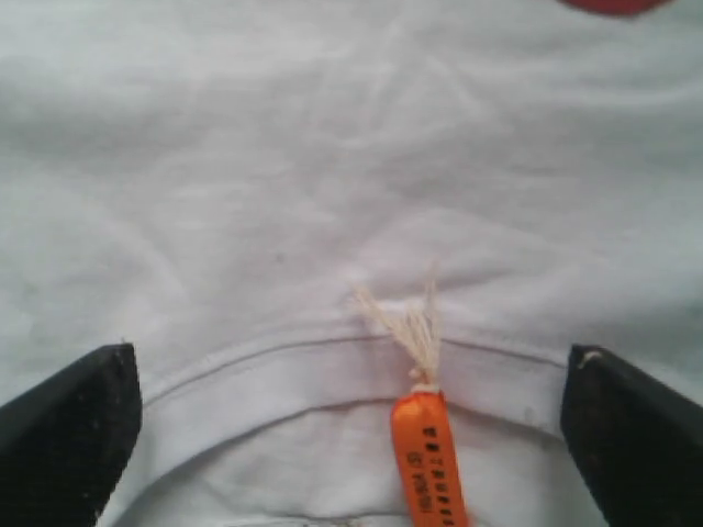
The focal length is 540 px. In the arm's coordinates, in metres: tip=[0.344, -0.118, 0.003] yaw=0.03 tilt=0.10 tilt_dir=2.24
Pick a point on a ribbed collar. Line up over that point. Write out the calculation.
Ribbed collar: at (274, 380)
Spot straight below the gripper: (360, 340)
Offset right in the image ≈ -0.023 m
Offset up in the image ≈ -0.012 m
Image right, in the arm's axes = (cos(yaw), sin(yaw)) = (cos(0.03), sin(0.03)) = (1.000, 0.030)
Image up, in the arm's axes = (-sin(yaw), cos(yaw)) = (-0.030, 1.000)
Move = offset right * image right + offset up * image up = -0.023 * (1.000, 0.030) + (-0.012) * (-0.030, 1.000) = (-0.023, -0.013) m
Target = tip + move = (0.344, -0.118) + (-0.023, -0.013) = (0.321, -0.131) m
Length of the move = sqrt((-0.023)^2 + (-0.013)^2) = 0.026 m
Lined up before moving (within 0.02 m)? 0.026 >= 0.02, so no
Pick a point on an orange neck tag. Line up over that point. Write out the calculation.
Orange neck tag: at (426, 461)
Spot straight below the gripper: (360, 340)
Offset right in the image ≈ 0.015 m
Offset up in the image ≈ -0.018 m
Image right, in the arm's axes = (cos(yaw), sin(yaw)) = (cos(0.03), sin(0.03)) = (1.000, 0.030)
Image up, in the arm's axes = (-sin(yaw), cos(yaw)) = (-0.030, 1.000)
Move = offset right * image right + offset up * image up = 0.015 * (1.000, 0.030) + (-0.018) * (-0.030, 1.000) = (0.016, -0.018) m
Target = tip + move = (0.344, -0.118) + (0.016, -0.018) = (0.360, -0.136) m
Length of the move = sqrt(0.016^2 + (-0.018)^2) = 0.024 m
Lined up before moving (within 0.02 m)? 0.024 >= 0.02, so no
